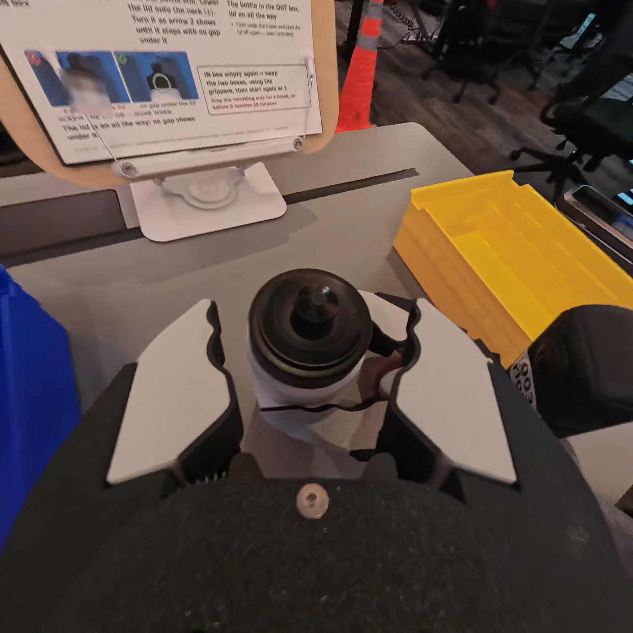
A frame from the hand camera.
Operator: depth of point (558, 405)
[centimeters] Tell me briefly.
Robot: Close to 11.5 centimetres.
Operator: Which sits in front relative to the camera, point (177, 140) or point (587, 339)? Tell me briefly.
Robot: Point (587, 339) is closer.
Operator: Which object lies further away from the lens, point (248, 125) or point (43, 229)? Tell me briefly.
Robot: point (43, 229)
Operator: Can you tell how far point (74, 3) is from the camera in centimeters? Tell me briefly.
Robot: About 21.6 centimetres.
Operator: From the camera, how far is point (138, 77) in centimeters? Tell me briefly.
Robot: It's about 25.1 centimetres away.
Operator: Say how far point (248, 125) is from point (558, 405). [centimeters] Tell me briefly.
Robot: I'd say 37.2 centimetres.
